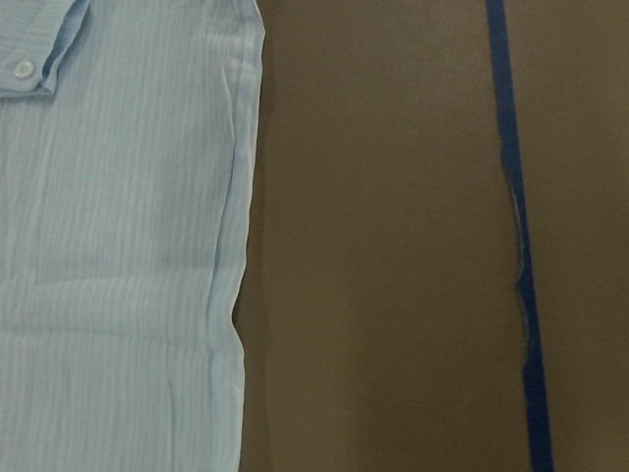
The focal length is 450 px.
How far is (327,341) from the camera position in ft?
0.763

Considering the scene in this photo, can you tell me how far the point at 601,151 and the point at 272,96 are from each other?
0.178 m

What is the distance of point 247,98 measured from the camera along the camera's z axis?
263 millimetres

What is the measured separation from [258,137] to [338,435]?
0.540 feet

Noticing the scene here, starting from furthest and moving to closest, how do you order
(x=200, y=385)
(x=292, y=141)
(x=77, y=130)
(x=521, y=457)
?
(x=77, y=130) → (x=292, y=141) → (x=200, y=385) → (x=521, y=457)

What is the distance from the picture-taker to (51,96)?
285mm

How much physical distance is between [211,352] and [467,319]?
13.1cm

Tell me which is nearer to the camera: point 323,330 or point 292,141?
point 323,330

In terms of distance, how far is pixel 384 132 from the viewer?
0.819ft

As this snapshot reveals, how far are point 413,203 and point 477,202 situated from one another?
32mm

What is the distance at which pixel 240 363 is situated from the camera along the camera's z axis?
0.231m

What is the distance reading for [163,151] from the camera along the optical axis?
266 mm

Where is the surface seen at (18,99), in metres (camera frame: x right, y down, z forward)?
(-0.190, -0.086, 0.289)

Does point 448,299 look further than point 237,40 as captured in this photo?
No

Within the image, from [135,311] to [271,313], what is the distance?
7.6 centimetres

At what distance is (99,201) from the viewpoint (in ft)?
0.874

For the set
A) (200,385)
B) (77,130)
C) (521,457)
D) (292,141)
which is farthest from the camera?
(77,130)

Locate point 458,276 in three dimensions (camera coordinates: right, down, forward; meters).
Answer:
(0.072, 0.021, 0.229)

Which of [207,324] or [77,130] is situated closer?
[207,324]

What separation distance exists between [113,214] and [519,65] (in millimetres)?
242

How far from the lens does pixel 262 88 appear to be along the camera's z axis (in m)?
0.266

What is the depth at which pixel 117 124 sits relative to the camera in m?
0.274

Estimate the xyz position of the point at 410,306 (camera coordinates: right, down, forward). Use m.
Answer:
(0.048, 0.036, 0.230)
